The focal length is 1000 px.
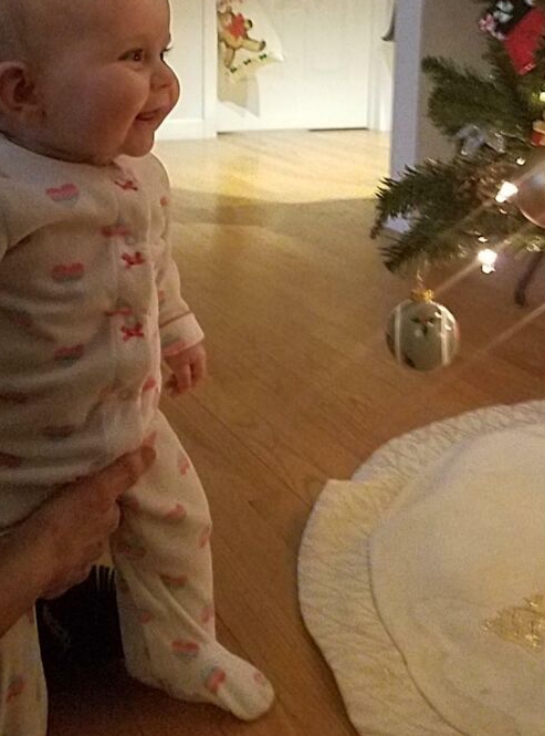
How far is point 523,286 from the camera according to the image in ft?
6.58

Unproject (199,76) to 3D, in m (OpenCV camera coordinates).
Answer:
(-0.32, -1.27, 4.37)

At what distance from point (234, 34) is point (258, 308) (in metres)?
2.75

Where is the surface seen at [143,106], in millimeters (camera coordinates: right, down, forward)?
(-94, -190, 731)

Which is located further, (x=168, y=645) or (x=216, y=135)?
(x=216, y=135)

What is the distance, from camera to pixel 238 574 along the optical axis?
3.58ft

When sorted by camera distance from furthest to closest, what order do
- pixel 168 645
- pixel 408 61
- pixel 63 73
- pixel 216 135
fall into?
pixel 216 135, pixel 408 61, pixel 168 645, pixel 63 73

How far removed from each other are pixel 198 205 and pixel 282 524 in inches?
76.2

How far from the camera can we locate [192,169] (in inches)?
142

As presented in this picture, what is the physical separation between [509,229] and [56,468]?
1.74 feet

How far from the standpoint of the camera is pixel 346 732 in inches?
34.3

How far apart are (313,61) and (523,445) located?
3.71 m

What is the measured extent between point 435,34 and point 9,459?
190 centimetres

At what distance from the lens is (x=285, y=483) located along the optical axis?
128cm

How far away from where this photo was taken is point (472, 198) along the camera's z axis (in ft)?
3.41

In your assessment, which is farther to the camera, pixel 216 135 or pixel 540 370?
pixel 216 135

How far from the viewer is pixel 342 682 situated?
3.02ft

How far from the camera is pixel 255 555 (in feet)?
3.70

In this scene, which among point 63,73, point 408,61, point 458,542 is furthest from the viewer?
point 408,61

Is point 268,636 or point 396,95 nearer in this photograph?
point 268,636

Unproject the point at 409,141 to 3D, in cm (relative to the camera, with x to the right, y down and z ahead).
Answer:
(33, -55, 243)

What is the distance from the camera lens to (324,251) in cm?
245

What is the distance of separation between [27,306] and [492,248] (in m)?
0.54
